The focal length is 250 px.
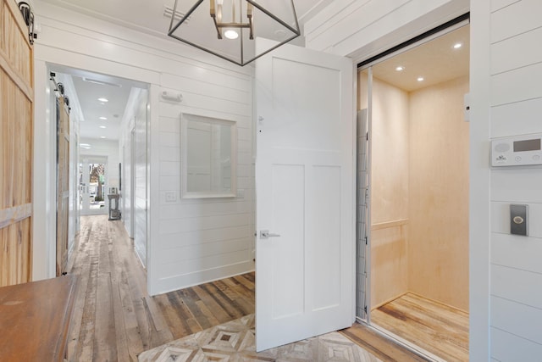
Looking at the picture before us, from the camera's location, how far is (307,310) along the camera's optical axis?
2047 mm

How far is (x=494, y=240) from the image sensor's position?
134 centimetres

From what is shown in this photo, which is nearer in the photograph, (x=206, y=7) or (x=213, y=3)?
(x=213, y=3)

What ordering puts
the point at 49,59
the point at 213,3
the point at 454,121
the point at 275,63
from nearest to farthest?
the point at 213,3, the point at 275,63, the point at 49,59, the point at 454,121

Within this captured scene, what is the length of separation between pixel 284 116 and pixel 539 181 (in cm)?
149

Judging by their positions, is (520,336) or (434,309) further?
(434,309)

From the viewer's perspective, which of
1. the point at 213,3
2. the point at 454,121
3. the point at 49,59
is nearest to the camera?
the point at 213,3

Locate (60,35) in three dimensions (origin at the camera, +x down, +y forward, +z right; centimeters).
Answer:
(-135, 234, -195)

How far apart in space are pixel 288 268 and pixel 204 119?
2.18 meters

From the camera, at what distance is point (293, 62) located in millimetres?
1999

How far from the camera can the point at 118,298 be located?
2779 mm

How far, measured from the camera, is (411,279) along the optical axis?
309 cm

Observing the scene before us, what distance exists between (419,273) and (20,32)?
13.9ft

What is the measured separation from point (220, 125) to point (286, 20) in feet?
4.78

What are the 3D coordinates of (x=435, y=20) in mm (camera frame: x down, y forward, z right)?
(-1067, 1688, 1098)

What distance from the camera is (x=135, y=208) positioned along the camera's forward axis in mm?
4980

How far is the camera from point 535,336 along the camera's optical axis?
1.21 m

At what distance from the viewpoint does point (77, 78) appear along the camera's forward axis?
4.09 m

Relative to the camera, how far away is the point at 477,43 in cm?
140

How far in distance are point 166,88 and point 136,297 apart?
2.39 m

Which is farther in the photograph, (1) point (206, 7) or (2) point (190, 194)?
(2) point (190, 194)

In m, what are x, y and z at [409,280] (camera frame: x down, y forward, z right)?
(1.22, 3.11, 1.70)

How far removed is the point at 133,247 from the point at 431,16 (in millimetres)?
5419
